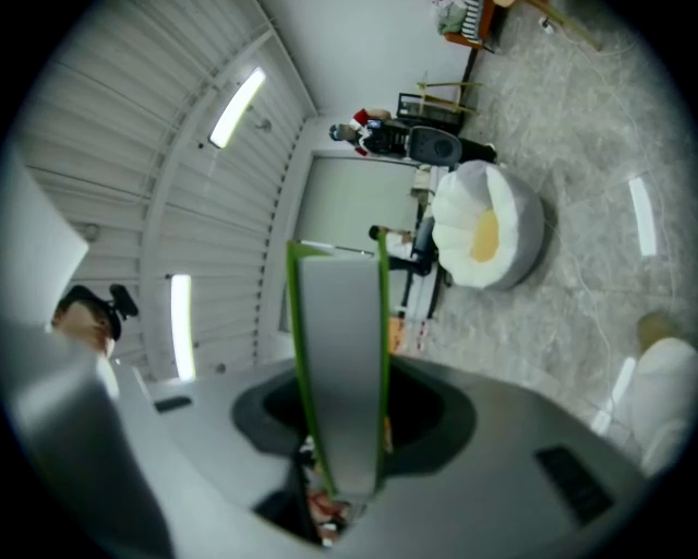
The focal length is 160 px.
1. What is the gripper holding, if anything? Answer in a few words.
A thick book with green covers
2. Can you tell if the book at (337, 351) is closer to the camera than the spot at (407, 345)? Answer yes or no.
Yes.
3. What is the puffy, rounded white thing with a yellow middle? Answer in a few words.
A soft, padded seat
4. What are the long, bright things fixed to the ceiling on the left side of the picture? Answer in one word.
Lights
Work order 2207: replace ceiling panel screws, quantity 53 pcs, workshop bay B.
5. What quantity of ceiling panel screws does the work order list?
The work order lists 53 pcs of ceiling panel screws.
